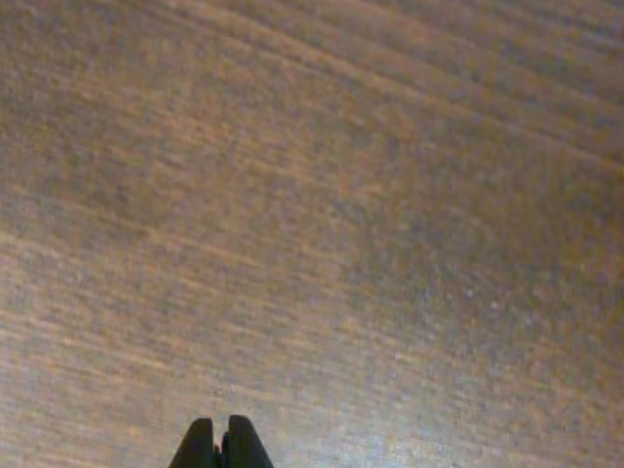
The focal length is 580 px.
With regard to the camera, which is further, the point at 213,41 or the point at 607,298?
the point at 607,298

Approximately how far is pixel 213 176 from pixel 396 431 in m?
0.08

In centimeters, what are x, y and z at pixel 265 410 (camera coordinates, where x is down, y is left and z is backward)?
(4.2, 1.1, -13.6)

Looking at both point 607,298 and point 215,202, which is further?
point 607,298

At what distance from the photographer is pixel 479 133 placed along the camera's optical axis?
0.453 ft

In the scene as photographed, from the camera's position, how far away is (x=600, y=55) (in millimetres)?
141

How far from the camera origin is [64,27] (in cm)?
11.8

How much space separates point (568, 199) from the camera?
14.4cm

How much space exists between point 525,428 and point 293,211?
0.08 m

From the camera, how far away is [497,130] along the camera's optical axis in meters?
0.14

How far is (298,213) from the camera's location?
0.435 feet

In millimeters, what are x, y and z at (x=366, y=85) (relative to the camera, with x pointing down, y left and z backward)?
(-33, -11, -132)

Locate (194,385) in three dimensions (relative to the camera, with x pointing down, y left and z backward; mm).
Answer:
(36, 28, -132)

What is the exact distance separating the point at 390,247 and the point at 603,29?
0.224 feet

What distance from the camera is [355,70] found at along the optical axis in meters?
0.13

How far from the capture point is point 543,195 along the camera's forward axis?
5.62 inches

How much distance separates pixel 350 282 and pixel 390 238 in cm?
1.4

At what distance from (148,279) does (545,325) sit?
0.10 meters

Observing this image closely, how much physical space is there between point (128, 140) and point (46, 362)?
0.06 metres

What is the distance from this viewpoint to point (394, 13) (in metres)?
0.13

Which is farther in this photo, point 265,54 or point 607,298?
point 607,298
